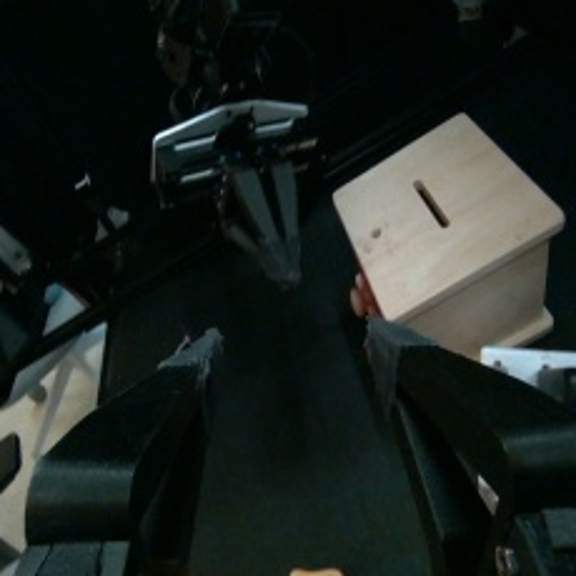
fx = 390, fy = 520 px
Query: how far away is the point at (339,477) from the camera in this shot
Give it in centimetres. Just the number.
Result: 38.7
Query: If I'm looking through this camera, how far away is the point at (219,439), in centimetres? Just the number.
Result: 45.5
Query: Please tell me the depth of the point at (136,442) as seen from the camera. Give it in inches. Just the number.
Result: 3.1
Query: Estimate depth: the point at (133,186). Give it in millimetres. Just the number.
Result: 783
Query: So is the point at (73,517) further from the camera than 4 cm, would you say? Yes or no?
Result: Yes
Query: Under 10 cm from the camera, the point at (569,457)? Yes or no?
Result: Yes
